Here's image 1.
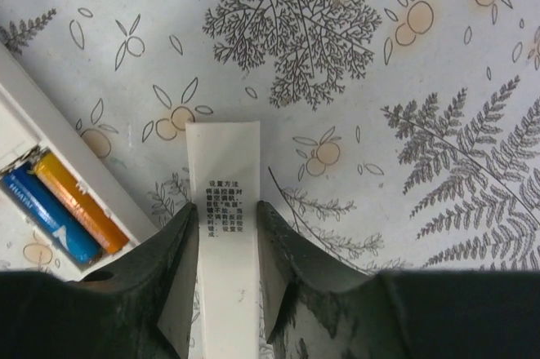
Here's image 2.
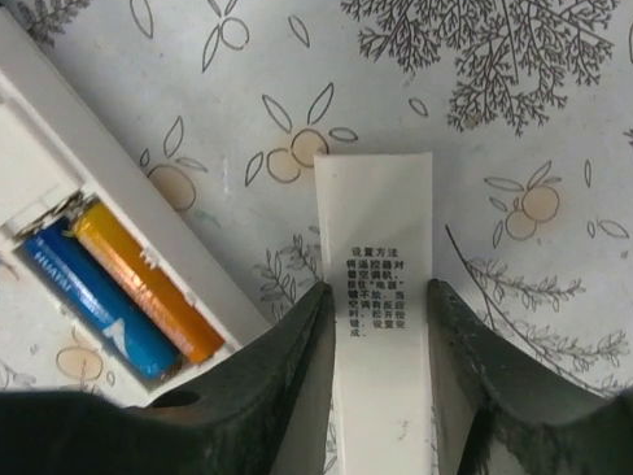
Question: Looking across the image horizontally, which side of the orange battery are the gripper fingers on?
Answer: Right.

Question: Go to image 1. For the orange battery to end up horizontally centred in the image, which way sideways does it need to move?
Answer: Right.

